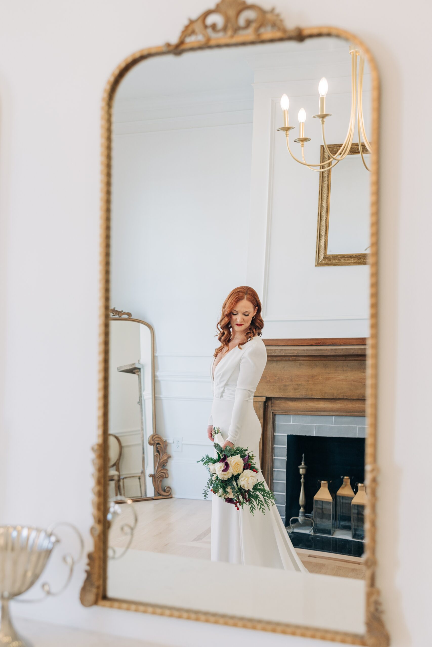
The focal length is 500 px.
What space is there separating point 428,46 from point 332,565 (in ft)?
3.88

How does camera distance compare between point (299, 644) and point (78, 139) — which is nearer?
point (299, 644)

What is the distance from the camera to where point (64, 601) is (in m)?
1.19

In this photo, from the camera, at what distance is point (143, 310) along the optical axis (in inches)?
53.8

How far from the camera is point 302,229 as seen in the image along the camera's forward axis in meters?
1.48

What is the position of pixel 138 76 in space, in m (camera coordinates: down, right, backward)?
(-0.60, -0.19, -1.20)

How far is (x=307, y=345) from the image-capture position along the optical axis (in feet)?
5.10

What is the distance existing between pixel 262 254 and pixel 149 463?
2.58 feet

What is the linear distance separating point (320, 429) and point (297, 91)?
1.03m

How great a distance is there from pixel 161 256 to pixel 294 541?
86cm

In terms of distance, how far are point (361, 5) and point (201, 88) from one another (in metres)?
0.46

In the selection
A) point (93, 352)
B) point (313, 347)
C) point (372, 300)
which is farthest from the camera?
point (313, 347)

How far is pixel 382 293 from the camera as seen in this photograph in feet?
3.37

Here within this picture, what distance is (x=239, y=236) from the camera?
1.81m

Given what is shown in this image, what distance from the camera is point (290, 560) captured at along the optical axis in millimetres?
1256

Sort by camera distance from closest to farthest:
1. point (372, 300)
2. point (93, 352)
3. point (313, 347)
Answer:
point (372, 300), point (93, 352), point (313, 347)

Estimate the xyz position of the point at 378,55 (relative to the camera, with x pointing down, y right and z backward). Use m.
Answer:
(-0.56, 0.34, -1.04)

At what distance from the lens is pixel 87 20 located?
48.3 inches

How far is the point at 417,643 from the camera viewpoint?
977 millimetres

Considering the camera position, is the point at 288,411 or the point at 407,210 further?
the point at 288,411

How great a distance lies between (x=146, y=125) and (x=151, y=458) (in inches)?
34.3

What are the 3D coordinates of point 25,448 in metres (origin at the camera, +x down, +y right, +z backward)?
(0.32, -0.48, -1.26)

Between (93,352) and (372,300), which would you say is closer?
(372,300)
